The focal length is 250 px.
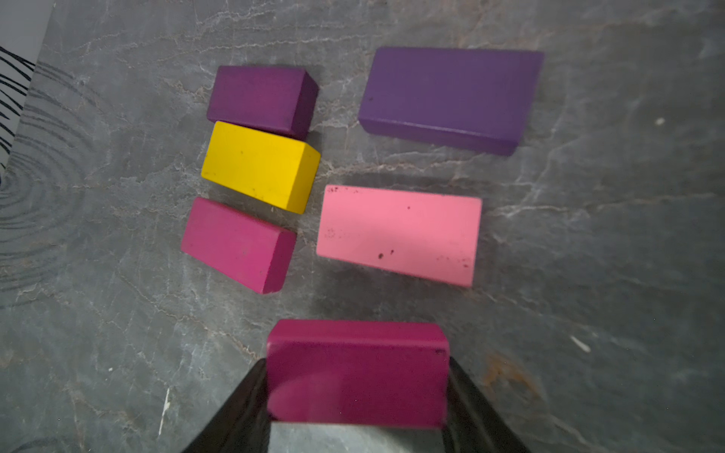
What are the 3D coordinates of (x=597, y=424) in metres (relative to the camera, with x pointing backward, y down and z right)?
(-0.080, 0.059, 0.077)

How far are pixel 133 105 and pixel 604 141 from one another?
0.282 m

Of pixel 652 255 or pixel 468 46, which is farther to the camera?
pixel 468 46

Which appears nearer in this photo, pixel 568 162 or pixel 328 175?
pixel 568 162

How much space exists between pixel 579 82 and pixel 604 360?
8.8 cm

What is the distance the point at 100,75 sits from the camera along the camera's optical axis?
216 mm

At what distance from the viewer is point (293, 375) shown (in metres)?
0.082

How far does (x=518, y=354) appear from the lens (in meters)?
0.090

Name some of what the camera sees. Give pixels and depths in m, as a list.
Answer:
- yellow brick [258,165]: 0.123 m
- pink brick [399,233]: 0.095 m
- dark purple brick [262,100]: 0.126 m
- violet brick [451,94]: 0.092 m
- magenta brick [237,242]: 0.123 m

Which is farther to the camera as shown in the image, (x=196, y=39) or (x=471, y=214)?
(x=196, y=39)

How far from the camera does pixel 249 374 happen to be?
0.273 ft

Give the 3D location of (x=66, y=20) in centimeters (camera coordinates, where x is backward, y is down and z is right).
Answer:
(-25.0, -18.9, -28.6)

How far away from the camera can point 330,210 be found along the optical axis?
0.348ft

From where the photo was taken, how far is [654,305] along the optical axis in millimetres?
78

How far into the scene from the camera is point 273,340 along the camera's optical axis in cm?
8.2

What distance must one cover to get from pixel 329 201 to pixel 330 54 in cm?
7.6

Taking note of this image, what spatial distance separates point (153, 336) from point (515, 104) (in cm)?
22.1

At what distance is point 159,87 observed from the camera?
18.2 cm
